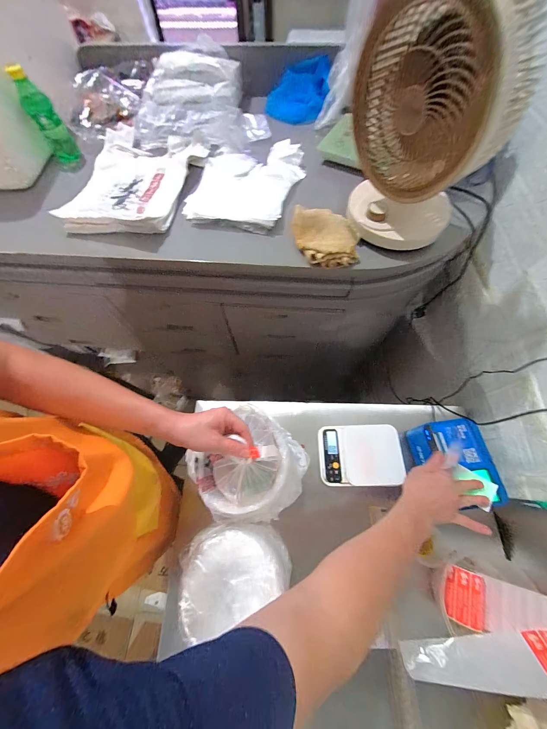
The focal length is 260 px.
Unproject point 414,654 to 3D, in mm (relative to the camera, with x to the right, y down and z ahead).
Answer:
(247, 510, 454)

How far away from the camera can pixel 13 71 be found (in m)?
0.531

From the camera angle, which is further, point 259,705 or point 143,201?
point 143,201

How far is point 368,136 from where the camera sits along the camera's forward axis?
450 millimetres

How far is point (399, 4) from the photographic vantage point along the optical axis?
29.6 centimetres

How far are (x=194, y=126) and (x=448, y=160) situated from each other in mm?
616

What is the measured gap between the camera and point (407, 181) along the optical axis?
40.9 cm

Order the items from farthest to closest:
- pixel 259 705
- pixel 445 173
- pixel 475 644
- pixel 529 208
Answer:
pixel 529 208, pixel 475 644, pixel 445 173, pixel 259 705

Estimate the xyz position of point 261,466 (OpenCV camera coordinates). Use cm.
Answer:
(-2.3, 19.3, 48.9)

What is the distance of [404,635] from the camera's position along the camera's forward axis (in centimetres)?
46.7

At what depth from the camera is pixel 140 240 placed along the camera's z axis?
0.547 metres

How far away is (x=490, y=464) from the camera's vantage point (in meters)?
0.517

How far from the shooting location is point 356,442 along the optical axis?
0.603 m

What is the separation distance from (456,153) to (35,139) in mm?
849

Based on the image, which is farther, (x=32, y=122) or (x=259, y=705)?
(x=32, y=122)

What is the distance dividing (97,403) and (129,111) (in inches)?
33.70

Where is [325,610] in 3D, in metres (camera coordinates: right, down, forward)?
(0.055, 0.258, 0.271)

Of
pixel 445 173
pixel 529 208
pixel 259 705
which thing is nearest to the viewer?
pixel 259 705

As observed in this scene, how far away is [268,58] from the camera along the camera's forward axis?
722mm

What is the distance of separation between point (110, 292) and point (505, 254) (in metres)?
0.942

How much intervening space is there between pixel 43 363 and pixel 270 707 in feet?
1.434

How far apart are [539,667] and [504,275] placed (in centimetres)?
68.0

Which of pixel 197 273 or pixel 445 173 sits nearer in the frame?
pixel 445 173
